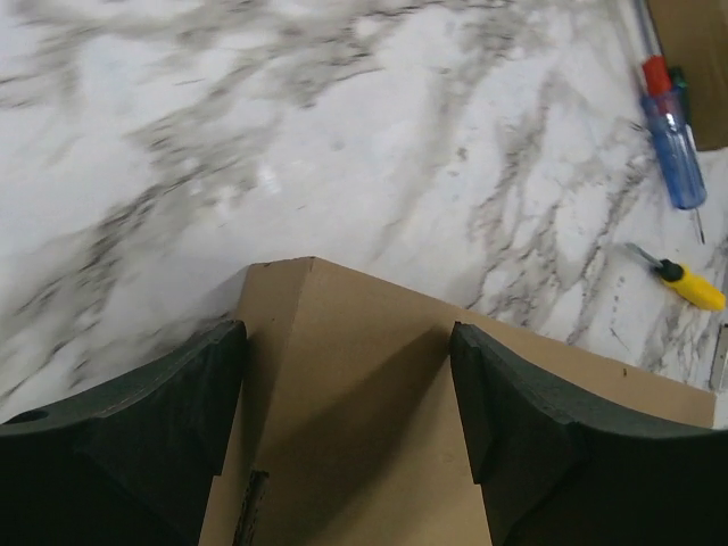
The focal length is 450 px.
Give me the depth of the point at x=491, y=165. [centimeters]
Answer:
25.0 cm, roughly.
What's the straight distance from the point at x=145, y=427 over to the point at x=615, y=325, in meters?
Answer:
About 0.320 m, straight-line.
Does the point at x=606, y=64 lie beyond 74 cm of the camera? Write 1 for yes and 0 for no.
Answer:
0
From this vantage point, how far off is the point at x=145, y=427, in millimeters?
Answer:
About 82 mm.
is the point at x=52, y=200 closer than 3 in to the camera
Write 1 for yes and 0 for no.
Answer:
0
